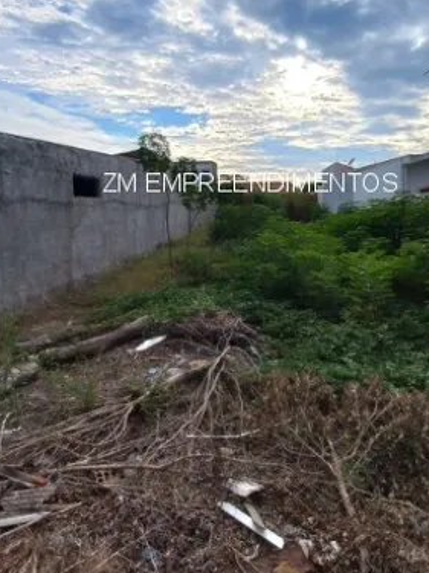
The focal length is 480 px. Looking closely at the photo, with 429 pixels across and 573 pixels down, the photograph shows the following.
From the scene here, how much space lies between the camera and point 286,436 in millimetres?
2842

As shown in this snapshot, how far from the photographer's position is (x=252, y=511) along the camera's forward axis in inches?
95.3

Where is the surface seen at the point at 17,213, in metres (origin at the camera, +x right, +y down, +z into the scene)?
(-2.33, -0.90, 5.93)

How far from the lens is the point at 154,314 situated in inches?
202

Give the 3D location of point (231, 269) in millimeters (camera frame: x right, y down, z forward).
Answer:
(266, -277, 7255)

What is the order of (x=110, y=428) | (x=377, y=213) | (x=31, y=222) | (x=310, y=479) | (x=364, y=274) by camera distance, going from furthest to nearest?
(x=377, y=213) > (x=31, y=222) > (x=364, y=274) > (x=110, y=428) > (x=310, y=479)

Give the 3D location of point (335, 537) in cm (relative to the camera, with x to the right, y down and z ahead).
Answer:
(54, 109, 223)

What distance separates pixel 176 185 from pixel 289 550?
820 centimetres

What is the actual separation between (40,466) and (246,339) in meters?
2.08

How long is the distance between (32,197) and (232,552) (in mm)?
5162

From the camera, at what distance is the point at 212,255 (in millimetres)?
8566

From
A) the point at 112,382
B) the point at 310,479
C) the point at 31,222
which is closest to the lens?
the point at 310,479

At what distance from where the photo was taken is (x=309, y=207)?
1611 cm

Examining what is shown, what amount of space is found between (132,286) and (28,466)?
466 centimetres

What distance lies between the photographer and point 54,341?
493 centimetres

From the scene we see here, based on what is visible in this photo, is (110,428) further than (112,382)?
No

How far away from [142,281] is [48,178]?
2.09 meters

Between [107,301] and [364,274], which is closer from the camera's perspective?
[364,274]

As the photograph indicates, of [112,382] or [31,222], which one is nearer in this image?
[112,382]

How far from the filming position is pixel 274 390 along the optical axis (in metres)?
3.09

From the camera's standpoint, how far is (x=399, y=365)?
363 cm

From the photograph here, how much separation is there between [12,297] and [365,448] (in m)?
4.63

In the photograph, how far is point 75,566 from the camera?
2.10m
